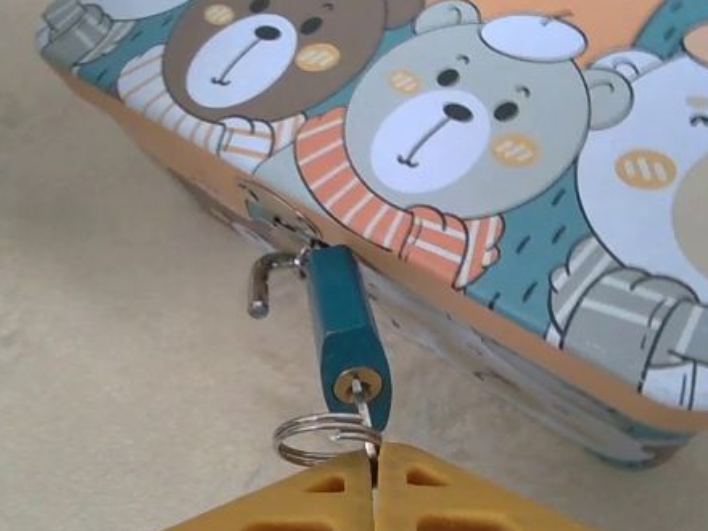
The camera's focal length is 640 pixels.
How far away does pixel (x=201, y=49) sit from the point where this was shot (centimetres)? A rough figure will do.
It's roughly 14 cm from the lens.

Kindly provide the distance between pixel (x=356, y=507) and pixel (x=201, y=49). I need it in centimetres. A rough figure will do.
It comes to 10 cm.

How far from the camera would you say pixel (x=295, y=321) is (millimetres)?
That's 185 mm.

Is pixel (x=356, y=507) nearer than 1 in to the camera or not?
no

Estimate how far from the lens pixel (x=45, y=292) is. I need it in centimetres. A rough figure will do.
Estimated at 21 cm.

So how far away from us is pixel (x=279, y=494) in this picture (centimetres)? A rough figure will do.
It's roughly 8 cm from the lens.

